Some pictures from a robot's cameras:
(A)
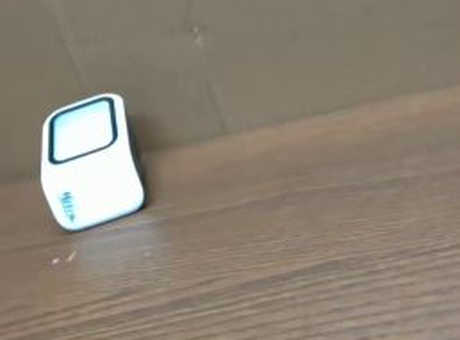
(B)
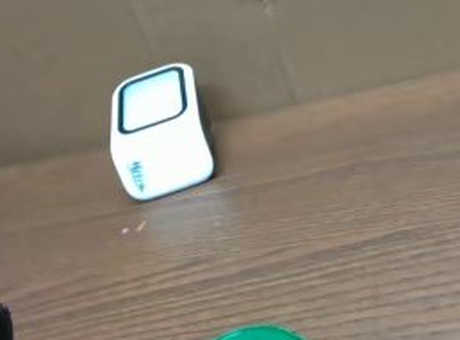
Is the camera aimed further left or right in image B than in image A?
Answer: left
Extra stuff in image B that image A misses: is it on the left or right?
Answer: left
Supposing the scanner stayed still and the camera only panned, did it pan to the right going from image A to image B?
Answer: no
